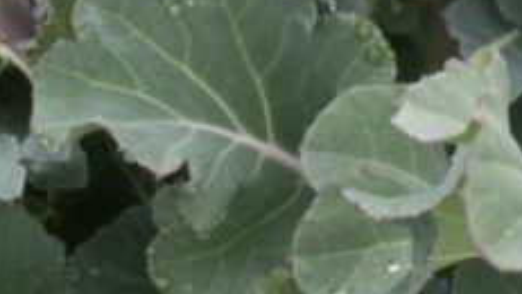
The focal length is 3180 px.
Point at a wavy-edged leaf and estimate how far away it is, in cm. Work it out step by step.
Pixel: (202, 73)
Endpoints: (35, 87), (387, 59)
Apparent size = sqrt((387 - 35)^2 + (87 - 59)^2) = 353 px
Physical size ≈ 9.3 cm
Distance from the camera = focal length * physical size / apparent size = 3180 * 9.3 / 353 = 83.8 cm
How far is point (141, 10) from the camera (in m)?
0.833
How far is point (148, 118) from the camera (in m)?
0.833
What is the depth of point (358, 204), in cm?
77.6
